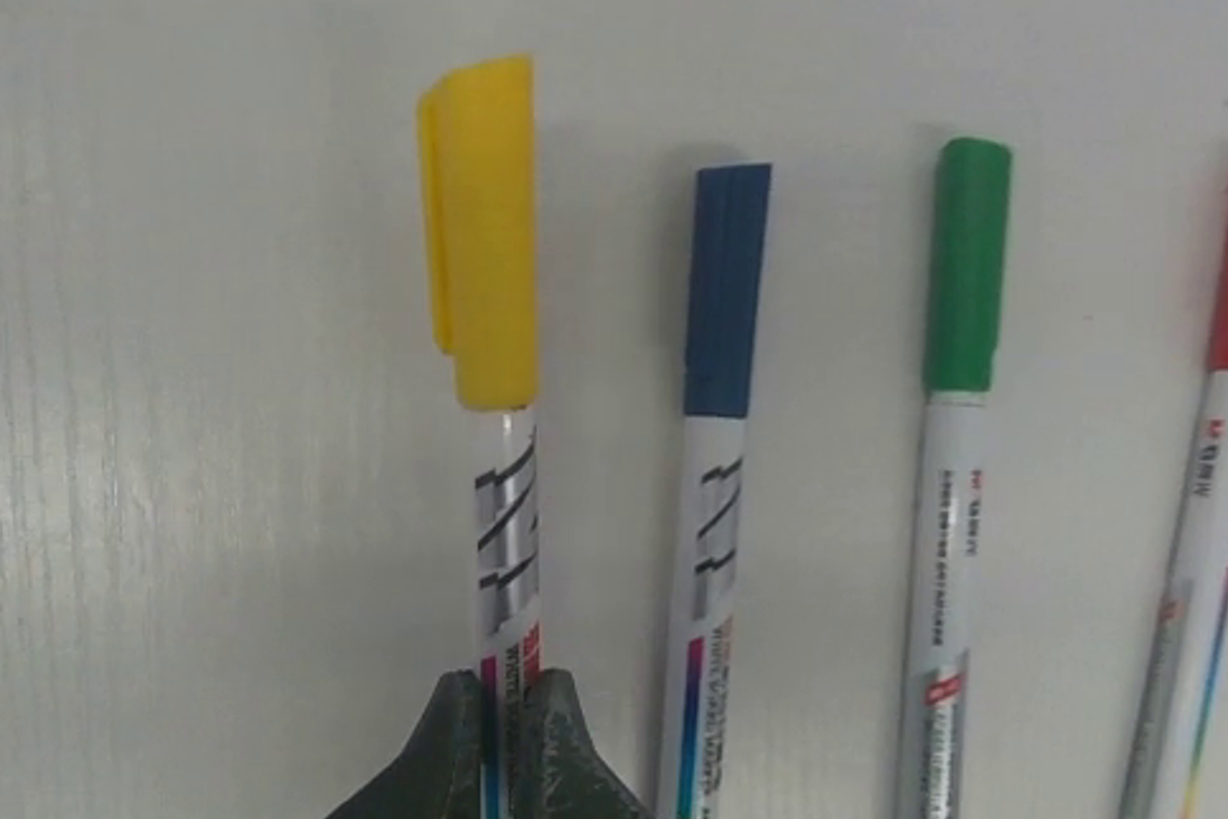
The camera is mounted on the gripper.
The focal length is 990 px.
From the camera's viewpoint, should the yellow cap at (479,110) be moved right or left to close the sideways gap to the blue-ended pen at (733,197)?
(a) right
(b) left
(a)
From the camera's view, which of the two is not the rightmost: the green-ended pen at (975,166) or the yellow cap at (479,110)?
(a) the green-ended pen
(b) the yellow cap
(b)
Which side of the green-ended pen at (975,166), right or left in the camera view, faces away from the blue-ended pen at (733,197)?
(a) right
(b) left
(a)
